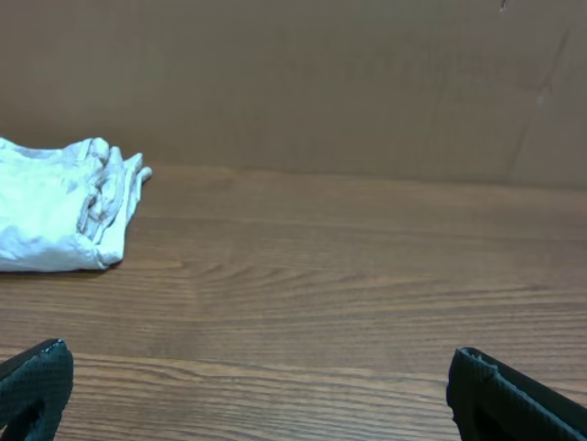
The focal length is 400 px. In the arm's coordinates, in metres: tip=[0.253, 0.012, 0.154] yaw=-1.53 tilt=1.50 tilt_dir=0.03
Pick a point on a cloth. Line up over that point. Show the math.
Cloth: at (26, 226)
Going straight down, the gripper lands: below the picture
Error right in the picture ≈ -0.201 m
Error up in the picture ≈ 0.234 m
Picture right, in the arm's axes = (cos(yaw), sin(yaw)) = (cos(-1.53), sin(-1.53)) = (0.041, -0.999)
Picture up, in the arm's axes = (-sin(yaw), cos(yaw)) = (0.999, 0.041)
Move = error right * picture right + error up * picture up = -0.201 * (0.041, -0.999) + 0.234 * (0.999, 0.041) = (0.226, 0.210) m
New position = tip + move = (0.253, 0.012) + (0.226, 0.210) = (0.479, 0.222) m
Length of the move = sqrt(0.226^2 + 0.210^2) = 0.309 m
Lined up already (within 0.02 m)? 0.309 >= 0.02, so no
